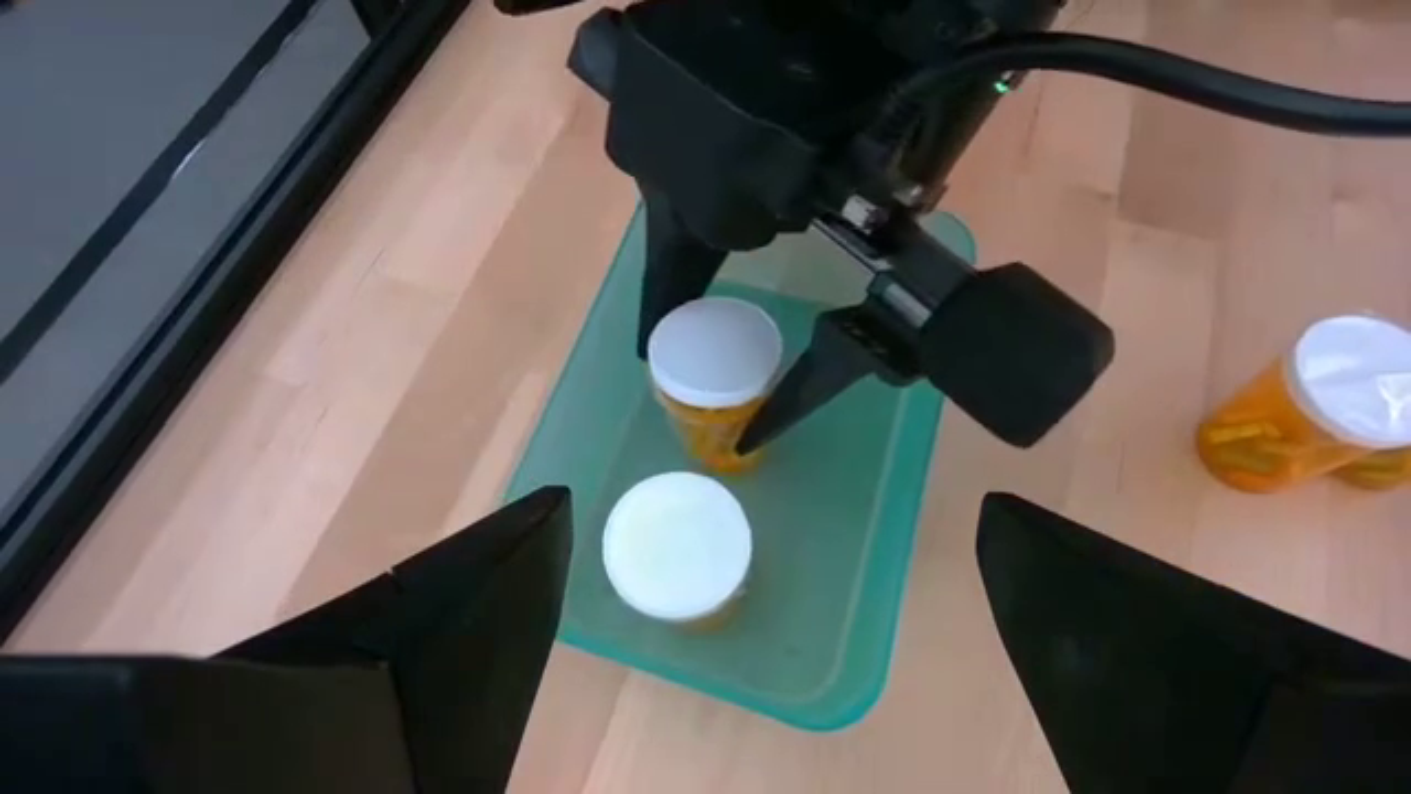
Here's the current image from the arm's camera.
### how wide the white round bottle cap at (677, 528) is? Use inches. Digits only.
1.7

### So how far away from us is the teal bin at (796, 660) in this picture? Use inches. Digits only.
10.4

